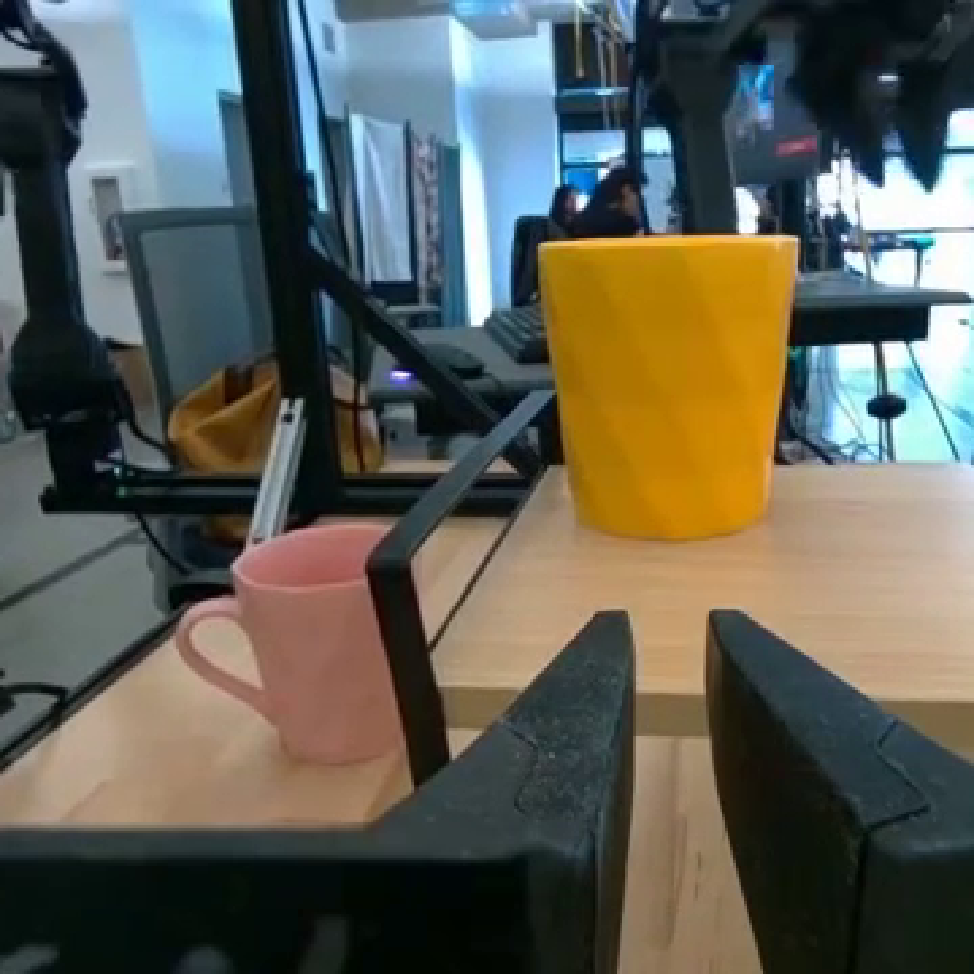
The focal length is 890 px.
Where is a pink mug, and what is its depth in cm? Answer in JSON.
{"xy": [296, 607], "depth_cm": 40.6}
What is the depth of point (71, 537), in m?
2.90
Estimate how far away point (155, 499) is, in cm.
81.2
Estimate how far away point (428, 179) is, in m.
4.89
